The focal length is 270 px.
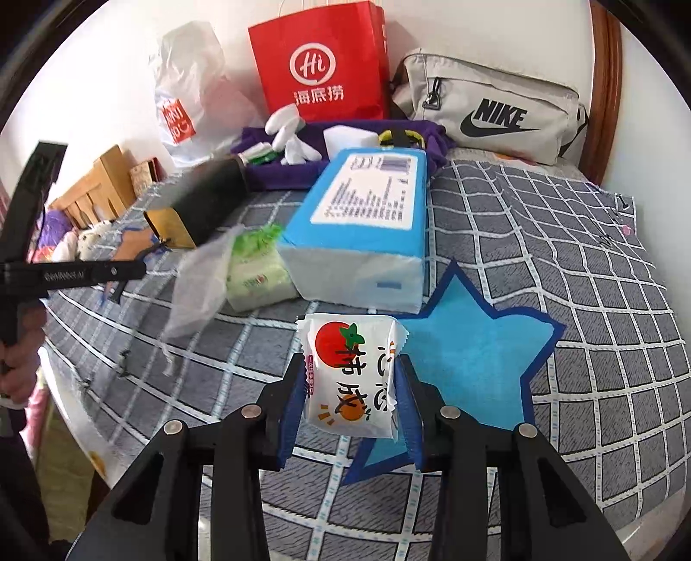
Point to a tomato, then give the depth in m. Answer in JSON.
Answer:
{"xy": [352, 371], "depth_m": 0.111}

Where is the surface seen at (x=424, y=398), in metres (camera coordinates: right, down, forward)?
(0.025, 0.035, 0.083)

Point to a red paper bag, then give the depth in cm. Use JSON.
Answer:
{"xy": [320, 65], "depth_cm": 33.2}

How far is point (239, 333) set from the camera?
7.16 inches

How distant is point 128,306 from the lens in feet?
0.71

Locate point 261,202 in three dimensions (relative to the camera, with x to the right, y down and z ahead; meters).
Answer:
(-0.109, -0.112, 0.302)

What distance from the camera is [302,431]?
0.14m

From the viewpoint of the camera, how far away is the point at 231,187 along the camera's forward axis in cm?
28.5

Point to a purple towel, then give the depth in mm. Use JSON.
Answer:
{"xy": [285, 173], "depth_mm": 292}

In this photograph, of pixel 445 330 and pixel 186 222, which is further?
pixel 186 222

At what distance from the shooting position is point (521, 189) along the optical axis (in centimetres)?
28.2

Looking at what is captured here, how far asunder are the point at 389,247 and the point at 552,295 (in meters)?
0.14

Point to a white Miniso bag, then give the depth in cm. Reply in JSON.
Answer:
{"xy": [190, 91], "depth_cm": 31.2}

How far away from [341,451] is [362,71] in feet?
1.66

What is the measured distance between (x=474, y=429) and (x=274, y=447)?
5.8cm

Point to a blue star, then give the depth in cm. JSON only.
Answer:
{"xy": [475, 363], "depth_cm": 14.5}

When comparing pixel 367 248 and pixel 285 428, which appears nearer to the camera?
pixel 285 428

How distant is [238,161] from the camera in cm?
28.4

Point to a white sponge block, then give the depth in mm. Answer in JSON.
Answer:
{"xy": [350, 140], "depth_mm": 285}

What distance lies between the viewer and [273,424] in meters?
0.07

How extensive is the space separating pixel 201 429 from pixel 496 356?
0.16 m

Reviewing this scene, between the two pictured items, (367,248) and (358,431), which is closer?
(358,431)

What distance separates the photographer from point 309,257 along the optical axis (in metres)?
0.16
